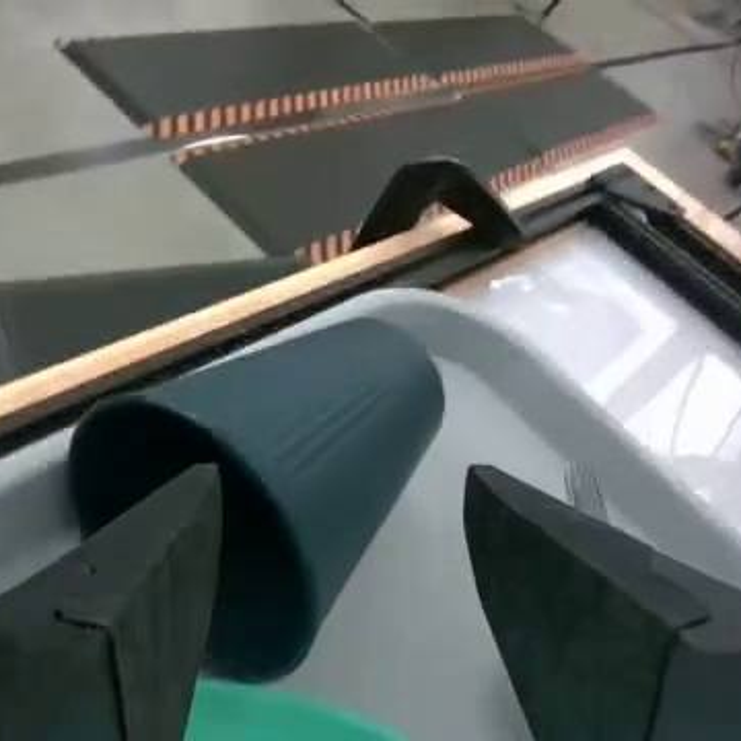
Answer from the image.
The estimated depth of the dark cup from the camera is 170 millimeters.
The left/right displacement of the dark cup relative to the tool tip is 3 millimeters left.
